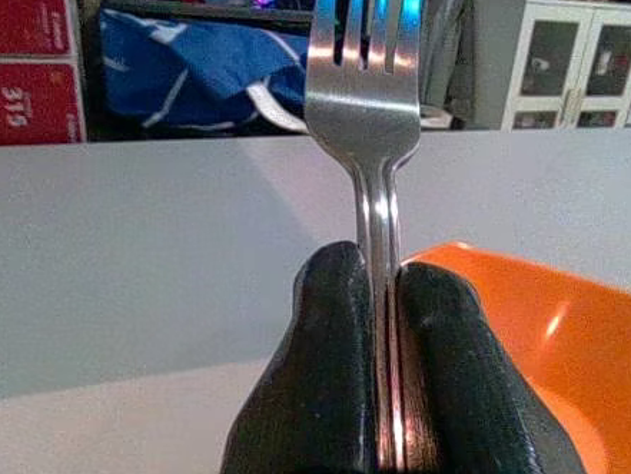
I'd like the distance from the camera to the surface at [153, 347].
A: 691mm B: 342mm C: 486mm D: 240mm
B
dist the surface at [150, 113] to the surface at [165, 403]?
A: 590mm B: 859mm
A
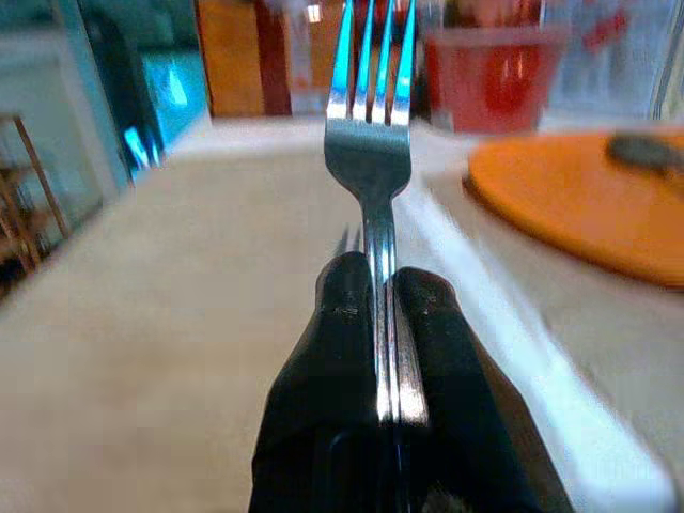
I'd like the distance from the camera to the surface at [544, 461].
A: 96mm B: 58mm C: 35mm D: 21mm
B
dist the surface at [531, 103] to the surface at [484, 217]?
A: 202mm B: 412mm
A
